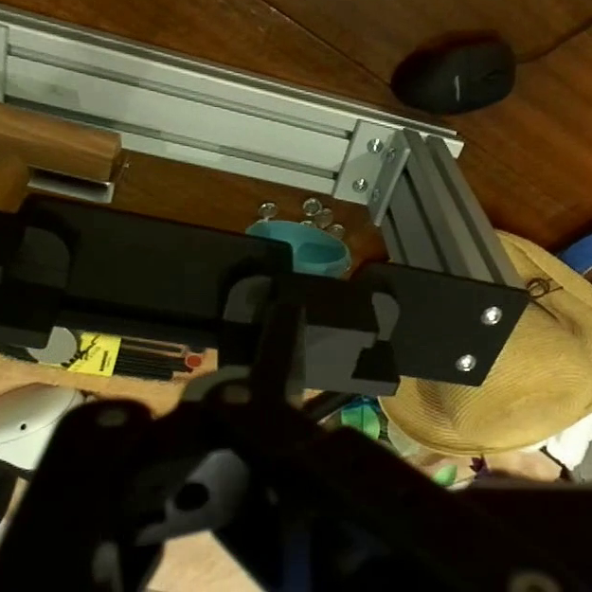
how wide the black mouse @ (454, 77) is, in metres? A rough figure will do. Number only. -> 0.06
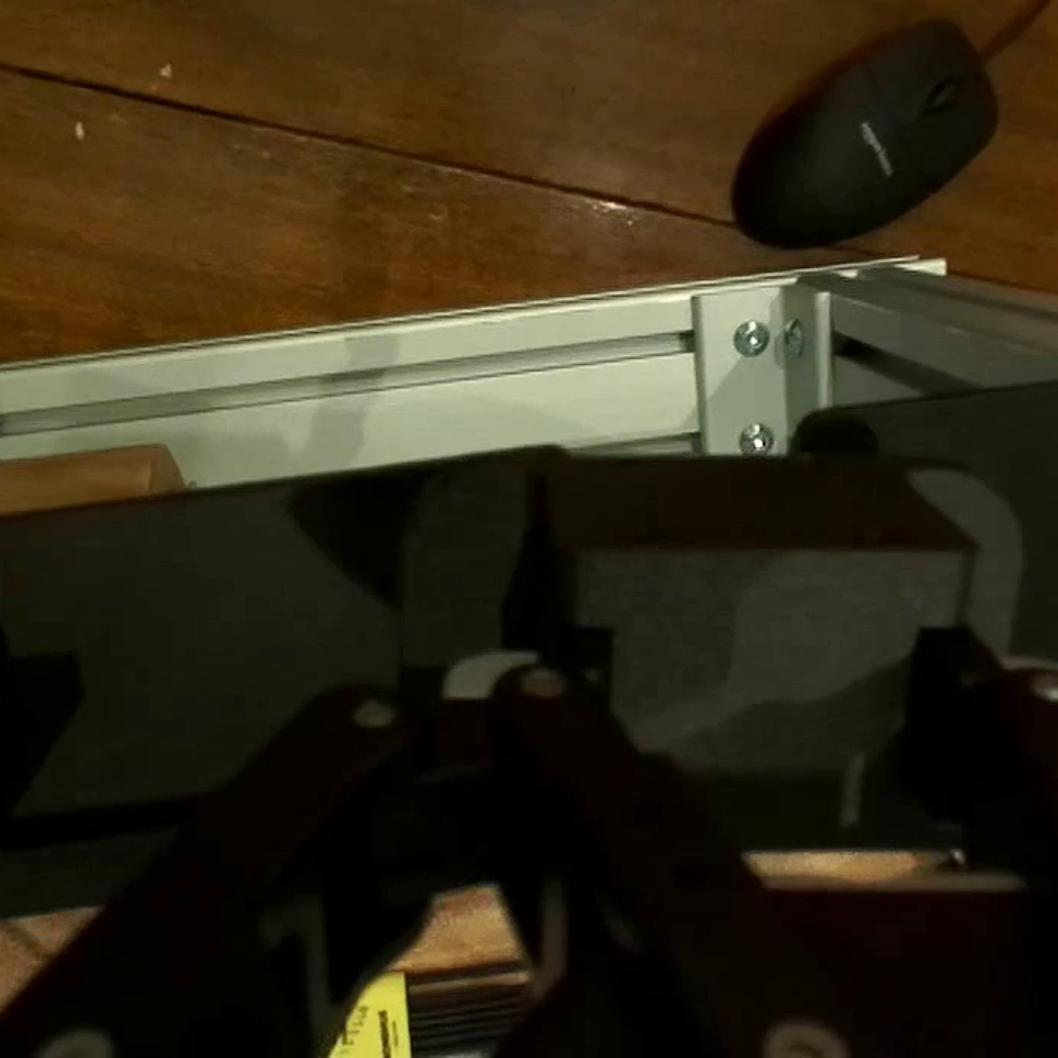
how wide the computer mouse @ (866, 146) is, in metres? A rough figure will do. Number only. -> 0.06
